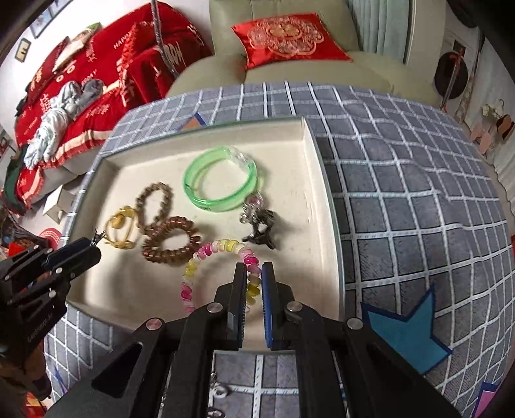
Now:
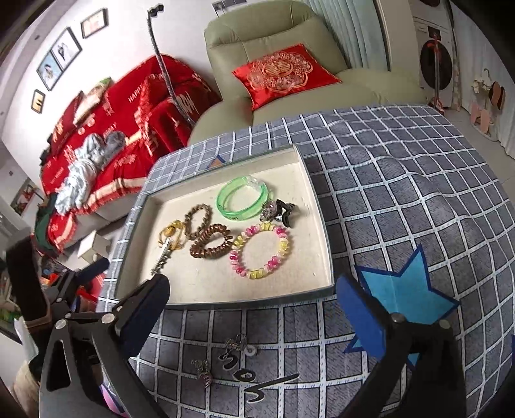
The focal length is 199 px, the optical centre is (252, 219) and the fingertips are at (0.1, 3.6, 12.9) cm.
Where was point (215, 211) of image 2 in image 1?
[179, 193]
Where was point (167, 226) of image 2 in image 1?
[115, 214]
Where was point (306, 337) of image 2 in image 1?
[289, 385]
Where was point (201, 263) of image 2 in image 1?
[157, 269]
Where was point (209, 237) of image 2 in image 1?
[168, 232]
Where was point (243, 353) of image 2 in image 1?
[211, 393]
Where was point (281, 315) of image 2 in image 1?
[261, 357]
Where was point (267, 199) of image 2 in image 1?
[254, 188]
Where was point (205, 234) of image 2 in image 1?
[163, 228]
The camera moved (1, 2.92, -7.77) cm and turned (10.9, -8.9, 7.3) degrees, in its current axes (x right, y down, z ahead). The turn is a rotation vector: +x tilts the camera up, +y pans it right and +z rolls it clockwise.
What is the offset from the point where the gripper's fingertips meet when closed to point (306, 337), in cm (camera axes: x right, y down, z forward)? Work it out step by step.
In image 1: (289, 385)
Lens distortion: too large to triangulate
Depth ≈ 15.6 cm
Right of the camera ≈ 5.0 cm
Down from the camera ≈ 11.0 cm
Offset = (right, down, depth) − fingertips = (5.0, 11.0, 15.6) − (0.1, 3.6, 12.9) = (4.9, 7.4, 2.7) cm
Between the fingers? no
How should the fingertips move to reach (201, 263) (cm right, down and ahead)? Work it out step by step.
In image 1: (157, 269)
Lens distortion: significant, but it mostly cancels in the depth
Corrected for the turn = (157, 269) rotated by (-10.9, 8.9, -7.3) degrees = (197, 318)
Disparity in y = 318 − 263 = 55 px
Pixels from centre = 318 − 219 = 99 px
Depth = (focal length × move down − pixels from centre × move ahead) ÷ disparity = (199 × 2.92 − 99 × (-7.77)) ÷ 55 = (581.08 − (-769.23)) ÷ 55 = 1350.31 ÷ 55 = 24.6 cm
Right of the camera ≈ -6.4 cm
Down from the camera ≈ 5.7 cm
Offset = (right, down, depth) − fingertips = (-6.4, 5.7, 24.6) − (0.1, 3.6, 12.9) = (-6.5, 2.1, 11.7) cm
Between the fingers? no
